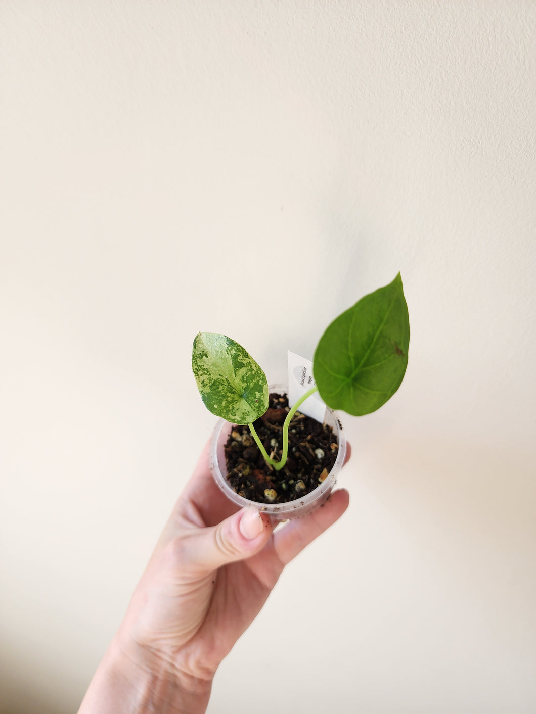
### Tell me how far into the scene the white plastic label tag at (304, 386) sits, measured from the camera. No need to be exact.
approx. 26 cm

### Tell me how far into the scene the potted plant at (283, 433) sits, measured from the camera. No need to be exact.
approx. 24 cm

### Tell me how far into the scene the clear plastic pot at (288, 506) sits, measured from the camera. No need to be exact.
approx. 26 cm

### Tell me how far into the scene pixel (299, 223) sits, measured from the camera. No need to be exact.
approx. 24 cm

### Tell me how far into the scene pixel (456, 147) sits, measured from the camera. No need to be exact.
approx. 21 cm

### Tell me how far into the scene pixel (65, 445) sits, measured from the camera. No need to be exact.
approx. 36 cm

